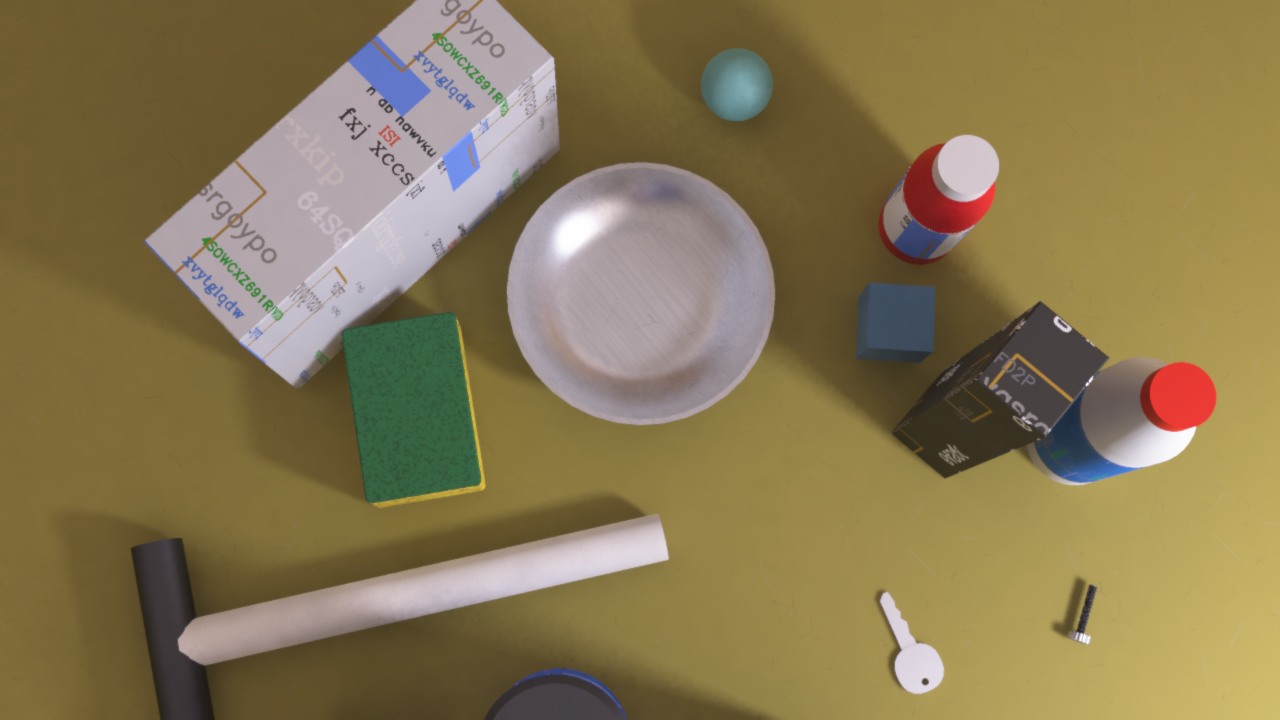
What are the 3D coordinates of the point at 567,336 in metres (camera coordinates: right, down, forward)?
(-0.040, -0.013, 0.858)

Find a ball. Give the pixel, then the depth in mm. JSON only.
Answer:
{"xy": [736, 84], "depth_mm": 852}

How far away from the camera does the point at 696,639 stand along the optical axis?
2.755ft

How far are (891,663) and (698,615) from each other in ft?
0.349

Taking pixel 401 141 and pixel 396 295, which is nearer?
pixel 401 141

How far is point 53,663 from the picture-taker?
0.828 m

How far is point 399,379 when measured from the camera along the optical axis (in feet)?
2.692

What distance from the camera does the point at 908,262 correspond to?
87.6cm

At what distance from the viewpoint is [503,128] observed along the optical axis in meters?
0.766

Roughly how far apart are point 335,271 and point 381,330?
90mm

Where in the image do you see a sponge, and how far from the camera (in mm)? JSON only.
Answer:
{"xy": [413, 410], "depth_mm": 818}

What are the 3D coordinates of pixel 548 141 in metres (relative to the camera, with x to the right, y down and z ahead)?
(-0.049, -0.118, 0.850)

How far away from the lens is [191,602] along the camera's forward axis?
2.689ft

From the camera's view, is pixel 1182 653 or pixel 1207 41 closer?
pixel 1182 653

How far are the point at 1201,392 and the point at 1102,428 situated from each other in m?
0.056

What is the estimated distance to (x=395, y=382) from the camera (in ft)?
2.691

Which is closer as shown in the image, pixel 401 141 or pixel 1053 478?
pixel 401 141

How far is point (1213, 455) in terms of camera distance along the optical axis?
86.5 centimetres

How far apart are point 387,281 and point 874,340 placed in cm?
25.8
